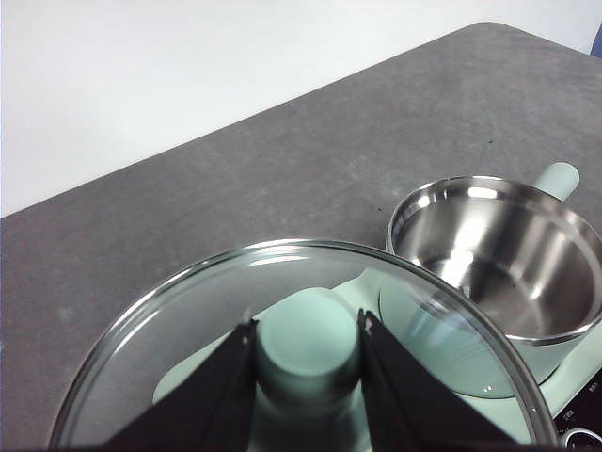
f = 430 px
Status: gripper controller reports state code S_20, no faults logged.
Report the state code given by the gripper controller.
S_20
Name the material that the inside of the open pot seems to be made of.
shiny metal
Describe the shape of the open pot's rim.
round
I need the actual distance from the spot at pixel (361, 347) to the spot at (498, 265), not the on-screen one.
31.6 cm
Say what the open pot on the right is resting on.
a pale green surface
